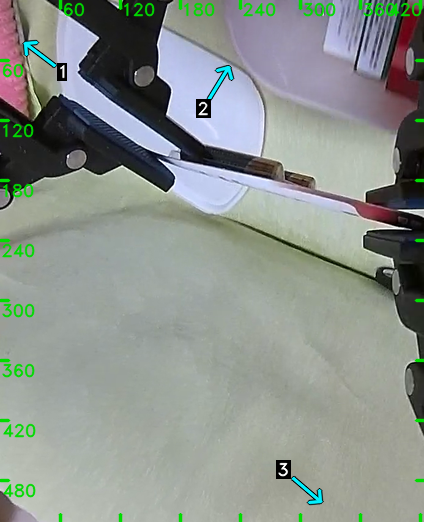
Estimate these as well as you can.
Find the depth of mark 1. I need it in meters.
0.54 m from the camera.
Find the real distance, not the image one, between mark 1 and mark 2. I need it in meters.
Straight line: 0.33 m.
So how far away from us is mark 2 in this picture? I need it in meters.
Around 0.41 m.
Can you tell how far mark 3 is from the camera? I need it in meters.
Mark 3 sits about 0.40 m away.
